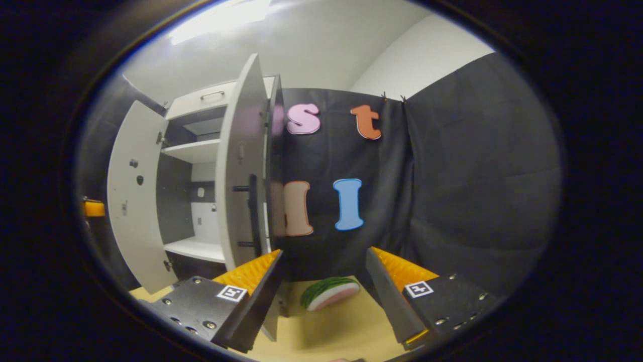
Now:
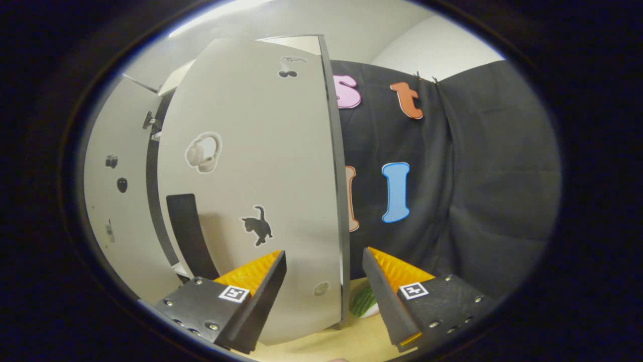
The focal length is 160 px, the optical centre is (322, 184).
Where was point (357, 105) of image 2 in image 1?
[316, 131]
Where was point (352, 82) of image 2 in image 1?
[315, 110]
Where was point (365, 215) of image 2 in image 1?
[318, 223]
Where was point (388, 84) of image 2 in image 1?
[348, 108]
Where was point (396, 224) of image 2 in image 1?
[350, 232]
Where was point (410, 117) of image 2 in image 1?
[366, 138]
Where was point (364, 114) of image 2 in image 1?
[322, 138]
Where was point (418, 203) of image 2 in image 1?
[372, 215]
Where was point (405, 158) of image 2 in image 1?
[357, 175]
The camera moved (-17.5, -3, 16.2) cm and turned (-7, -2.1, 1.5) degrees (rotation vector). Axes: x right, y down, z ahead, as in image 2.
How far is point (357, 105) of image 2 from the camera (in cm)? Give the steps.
In image 1: (316, 131)
Lens distortion: too large to triangulate
Depth by eye ≈ 64.5 cm
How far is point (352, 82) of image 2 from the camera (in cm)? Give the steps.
In image 1: (315, 110)
Lens distortion: too large to triangulate
Depth by eye ≈ 64.2 cm
